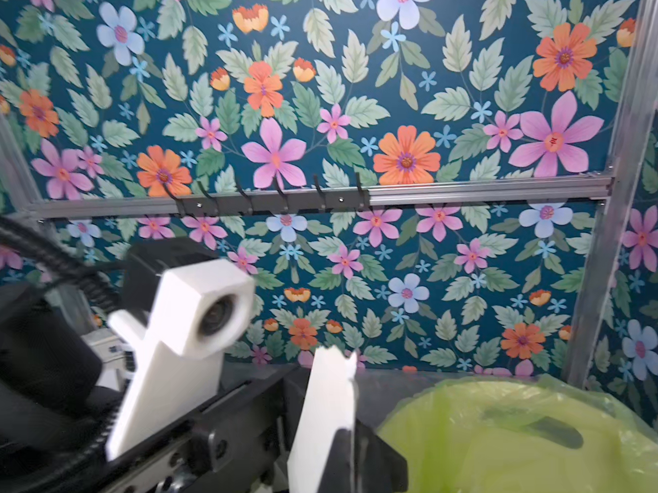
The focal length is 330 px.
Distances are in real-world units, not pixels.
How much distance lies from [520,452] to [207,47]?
2.260 ft

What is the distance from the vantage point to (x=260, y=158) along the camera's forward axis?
25.66 inches

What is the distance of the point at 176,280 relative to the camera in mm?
116

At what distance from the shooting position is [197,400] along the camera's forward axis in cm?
16.0

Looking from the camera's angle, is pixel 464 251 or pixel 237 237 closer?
pixel 464 251

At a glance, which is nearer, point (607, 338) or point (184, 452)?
point (184, 452)

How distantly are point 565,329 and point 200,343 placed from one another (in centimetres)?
72.7

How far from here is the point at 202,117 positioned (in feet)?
2.120

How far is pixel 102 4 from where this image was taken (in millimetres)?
608

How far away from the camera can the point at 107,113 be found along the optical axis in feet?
2.249

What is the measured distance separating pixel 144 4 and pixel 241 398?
67.4 cm

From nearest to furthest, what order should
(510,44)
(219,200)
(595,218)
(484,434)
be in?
(484,434) < (510,44) < (595,218) < (219,200)

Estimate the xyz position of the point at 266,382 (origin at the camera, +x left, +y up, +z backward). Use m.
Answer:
(0.033, -0.069, -0.179)

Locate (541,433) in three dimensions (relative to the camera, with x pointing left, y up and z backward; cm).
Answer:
(-17.9, -14.7, -26.7)

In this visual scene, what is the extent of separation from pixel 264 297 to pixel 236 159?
0.303 metres

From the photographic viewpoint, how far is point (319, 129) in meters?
0.604

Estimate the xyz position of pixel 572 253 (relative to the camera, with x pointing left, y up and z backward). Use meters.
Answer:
(-0.438, -0.013, -0.578)

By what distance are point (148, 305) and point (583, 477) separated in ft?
1.167

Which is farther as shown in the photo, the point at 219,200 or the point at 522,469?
the point at 219,200

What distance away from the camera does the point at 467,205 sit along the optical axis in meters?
0.595

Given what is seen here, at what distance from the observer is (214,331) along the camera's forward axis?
0.434 feet

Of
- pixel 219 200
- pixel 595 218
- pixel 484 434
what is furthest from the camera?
pixel 219 200
